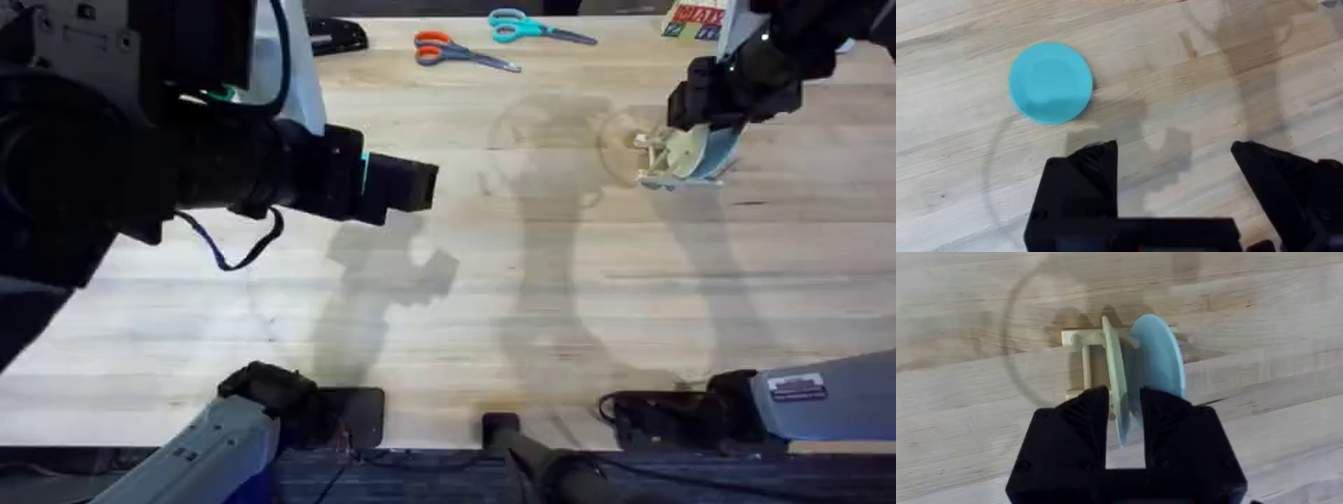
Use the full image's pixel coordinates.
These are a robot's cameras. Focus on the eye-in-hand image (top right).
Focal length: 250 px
the turquoise plate at (x=1050, y=82) real width - 12 cm
